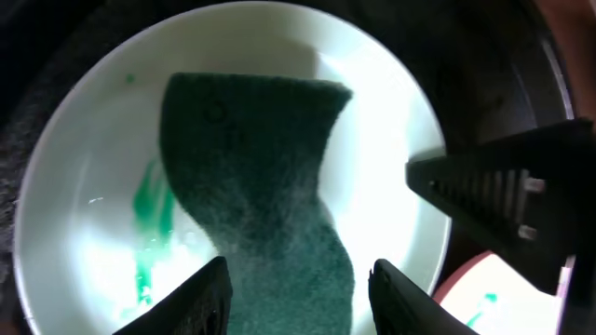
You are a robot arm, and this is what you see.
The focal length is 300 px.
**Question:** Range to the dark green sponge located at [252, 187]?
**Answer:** Roughly 145mm.

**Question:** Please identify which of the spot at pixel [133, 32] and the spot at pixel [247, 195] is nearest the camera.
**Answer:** The spot at pixel [133, 32].

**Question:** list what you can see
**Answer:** A dark green sponge or cloth, a white plate with a green smear, part of another pale item at the lower right, and black gripper fingers.

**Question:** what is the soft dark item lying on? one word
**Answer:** Plate

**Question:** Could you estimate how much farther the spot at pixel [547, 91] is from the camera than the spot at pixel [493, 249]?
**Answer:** Roughly 67mm.

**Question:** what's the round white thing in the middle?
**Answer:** a plate

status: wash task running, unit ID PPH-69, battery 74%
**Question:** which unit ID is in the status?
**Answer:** The unit ID is PPH-69.

